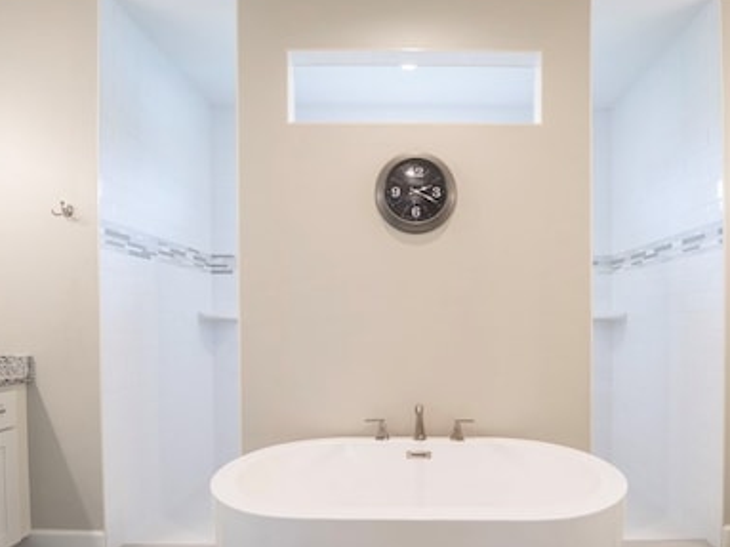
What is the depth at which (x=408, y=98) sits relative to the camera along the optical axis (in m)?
3.60

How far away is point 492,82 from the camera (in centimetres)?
334

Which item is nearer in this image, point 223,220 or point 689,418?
point 689,418

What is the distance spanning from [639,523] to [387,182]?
2.34 metres

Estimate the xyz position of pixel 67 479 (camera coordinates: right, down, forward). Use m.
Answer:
(-1.41, 1.01, 2.55)

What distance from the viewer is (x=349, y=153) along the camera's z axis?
2.49 meters

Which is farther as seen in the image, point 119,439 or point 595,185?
point 595,185

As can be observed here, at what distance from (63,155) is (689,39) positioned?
10.8ft

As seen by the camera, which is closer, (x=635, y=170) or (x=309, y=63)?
(x=309, y=63)

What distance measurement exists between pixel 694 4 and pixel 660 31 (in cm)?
25

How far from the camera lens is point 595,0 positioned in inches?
98.6

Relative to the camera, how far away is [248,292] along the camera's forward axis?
249 cm

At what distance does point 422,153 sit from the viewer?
2.43 m

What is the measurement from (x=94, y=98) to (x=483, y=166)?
74.9 inches

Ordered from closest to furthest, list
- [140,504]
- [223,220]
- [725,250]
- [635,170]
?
[725,250]
[140,504]
[635,170]
[223,220]

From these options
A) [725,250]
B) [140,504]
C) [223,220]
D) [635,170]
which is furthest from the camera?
[223,220]

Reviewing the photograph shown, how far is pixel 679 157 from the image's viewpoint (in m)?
2.73

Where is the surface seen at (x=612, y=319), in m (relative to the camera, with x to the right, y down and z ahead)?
(1.87, 0.34, 3.50)

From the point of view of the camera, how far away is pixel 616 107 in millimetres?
3649

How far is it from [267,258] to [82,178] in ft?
3.18

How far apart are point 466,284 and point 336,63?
1.26 meters

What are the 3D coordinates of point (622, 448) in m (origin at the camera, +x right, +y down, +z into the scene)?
(1.91, 1.30, 3.35)

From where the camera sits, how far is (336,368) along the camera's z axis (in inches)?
95.4
